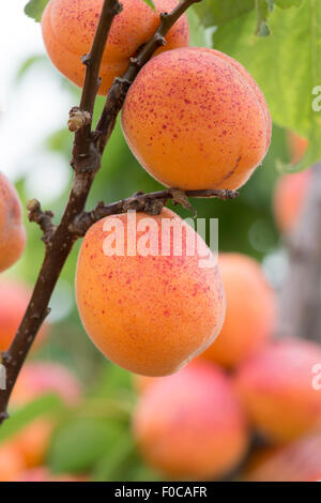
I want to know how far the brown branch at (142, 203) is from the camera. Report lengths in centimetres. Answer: 31.7cm.
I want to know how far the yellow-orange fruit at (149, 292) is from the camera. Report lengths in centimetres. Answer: 30.4cm.
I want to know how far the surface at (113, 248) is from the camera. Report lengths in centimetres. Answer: 31.0cm.
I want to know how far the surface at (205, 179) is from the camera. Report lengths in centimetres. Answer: 31.0cm.
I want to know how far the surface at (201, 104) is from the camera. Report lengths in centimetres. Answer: 30.3cm.
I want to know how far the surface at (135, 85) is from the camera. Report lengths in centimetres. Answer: 30.9cm.
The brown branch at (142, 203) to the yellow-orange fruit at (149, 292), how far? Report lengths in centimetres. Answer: 3.0cm.
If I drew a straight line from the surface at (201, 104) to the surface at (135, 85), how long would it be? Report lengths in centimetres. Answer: 2.2cm.
